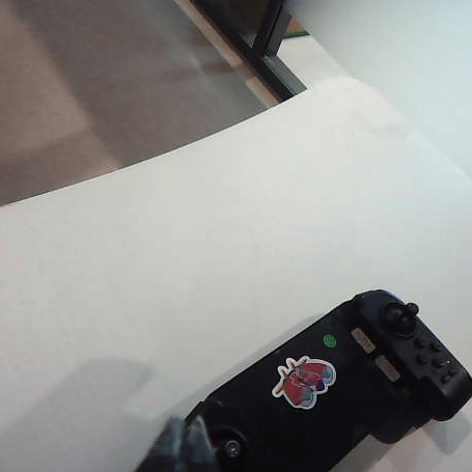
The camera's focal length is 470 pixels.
L/R of the black remote control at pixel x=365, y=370 w.r.t. gripper: right
fingertip plane to the black remote control (cm): 19.6
